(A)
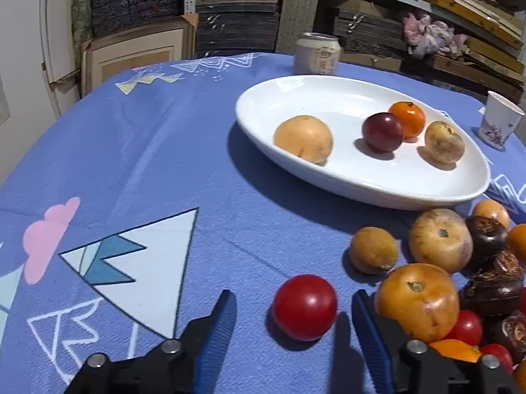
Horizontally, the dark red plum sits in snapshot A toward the right.
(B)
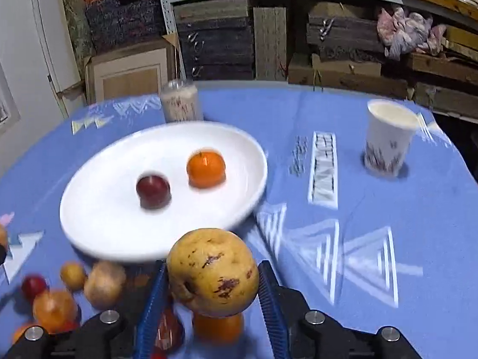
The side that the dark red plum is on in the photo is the left.
